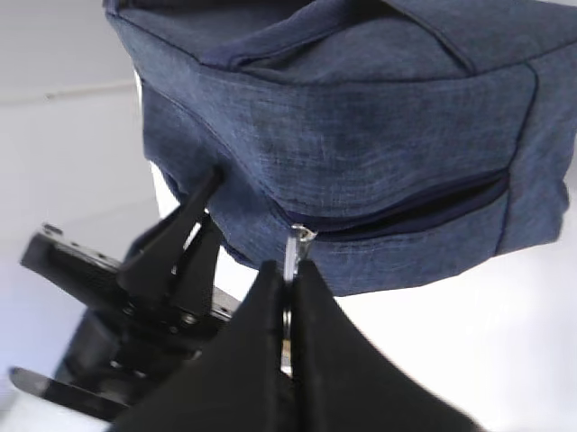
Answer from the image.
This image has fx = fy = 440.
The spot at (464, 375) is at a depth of 41.3 cm.
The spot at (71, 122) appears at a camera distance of 93.0 cm.
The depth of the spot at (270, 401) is 6.2 cm.
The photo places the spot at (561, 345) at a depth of 33.6 cm.
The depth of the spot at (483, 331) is 38.4 cm.
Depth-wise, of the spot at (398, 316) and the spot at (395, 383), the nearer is the spot at (395, 383).
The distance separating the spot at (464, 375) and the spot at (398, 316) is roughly 7.9 cm.
